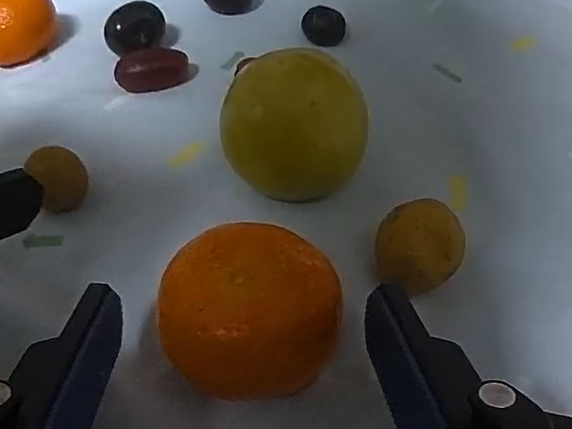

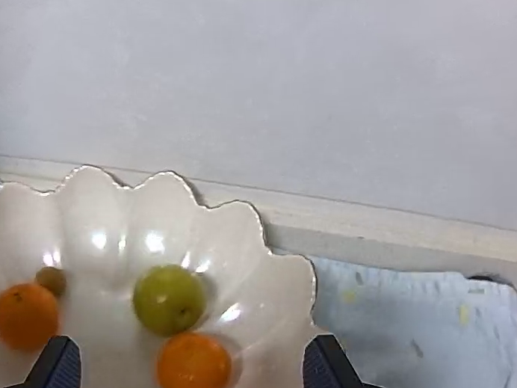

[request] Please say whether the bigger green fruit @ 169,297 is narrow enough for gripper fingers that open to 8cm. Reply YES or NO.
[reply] YES
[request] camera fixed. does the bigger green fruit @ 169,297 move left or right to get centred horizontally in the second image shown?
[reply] right
